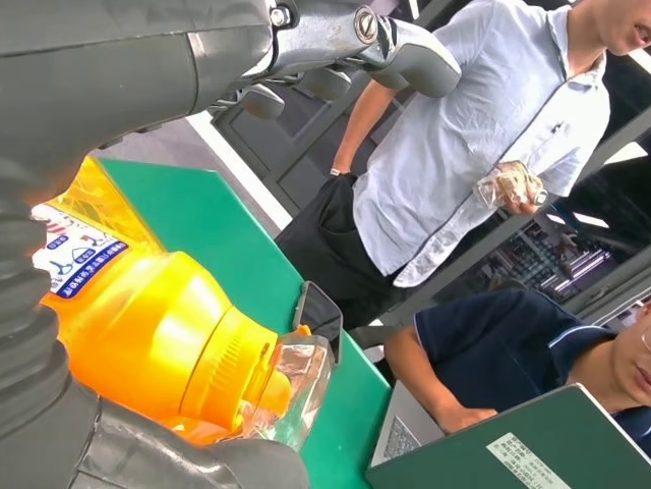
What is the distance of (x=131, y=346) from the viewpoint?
0.533 feet

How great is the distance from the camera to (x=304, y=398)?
0.188 metres

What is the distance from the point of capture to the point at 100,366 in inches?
6.29

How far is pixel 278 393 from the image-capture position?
7.29 inches

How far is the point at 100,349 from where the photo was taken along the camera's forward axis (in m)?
0.160
